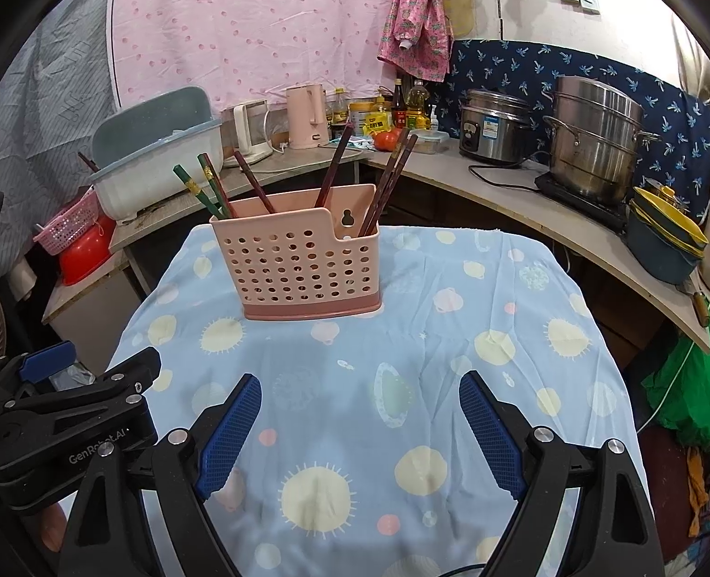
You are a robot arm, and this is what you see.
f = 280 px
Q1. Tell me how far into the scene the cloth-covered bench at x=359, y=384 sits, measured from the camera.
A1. 28.5 cm

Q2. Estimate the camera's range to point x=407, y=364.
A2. 30.0 cm

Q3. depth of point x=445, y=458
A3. 21.4 cm

